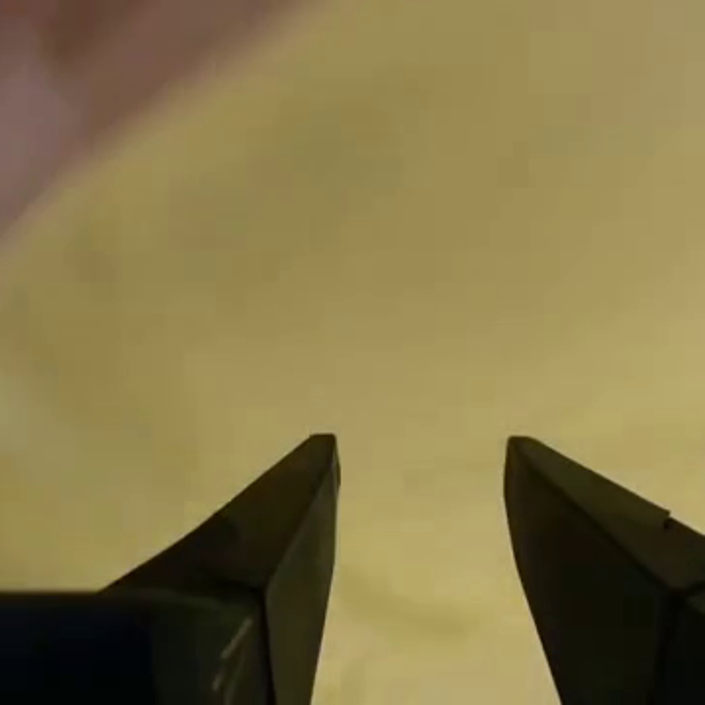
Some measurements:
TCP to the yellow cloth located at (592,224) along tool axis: 1.5 inches
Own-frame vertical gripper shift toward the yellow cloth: Up
